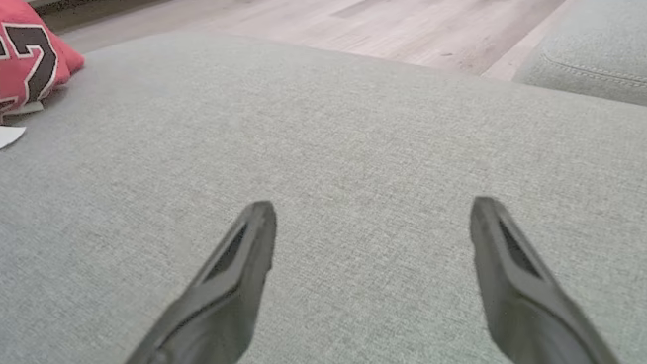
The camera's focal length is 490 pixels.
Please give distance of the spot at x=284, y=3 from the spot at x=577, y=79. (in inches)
67.6 inches
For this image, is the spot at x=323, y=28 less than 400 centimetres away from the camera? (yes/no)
Yes
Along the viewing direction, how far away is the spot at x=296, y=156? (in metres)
0.304 metres
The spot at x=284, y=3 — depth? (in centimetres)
204.6 centimetres
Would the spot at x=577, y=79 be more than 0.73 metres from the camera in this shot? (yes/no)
No
